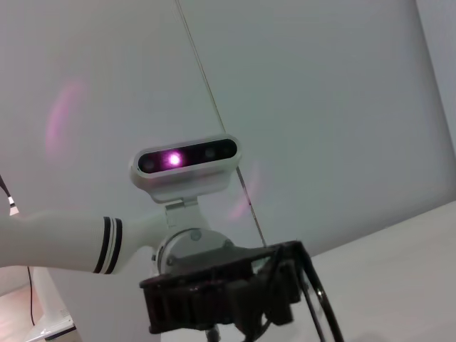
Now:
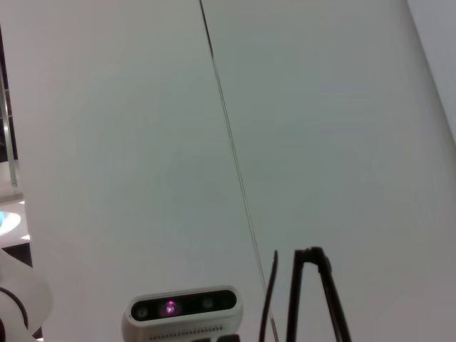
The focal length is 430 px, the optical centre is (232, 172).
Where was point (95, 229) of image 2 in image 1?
[46, 98]
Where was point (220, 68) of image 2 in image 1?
out of view
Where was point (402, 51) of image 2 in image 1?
out of view
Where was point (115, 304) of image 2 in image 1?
[86, 167]
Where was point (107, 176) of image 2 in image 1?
[43, 38]
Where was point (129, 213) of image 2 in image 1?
[77, 77]
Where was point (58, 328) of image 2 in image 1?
[36, 196]
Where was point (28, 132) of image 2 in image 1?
out of view
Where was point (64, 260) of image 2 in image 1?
[22, 133]
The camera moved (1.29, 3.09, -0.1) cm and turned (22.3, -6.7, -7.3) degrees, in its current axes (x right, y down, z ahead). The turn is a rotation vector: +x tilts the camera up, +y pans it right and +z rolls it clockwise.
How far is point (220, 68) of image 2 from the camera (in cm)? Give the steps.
Same point in image 1: out of view, so can't triangulate
Depth: about 70.5 cm
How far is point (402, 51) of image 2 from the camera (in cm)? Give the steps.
Same point in image 1: out of view, so can't triangulate
Depth: about 70.0 cm
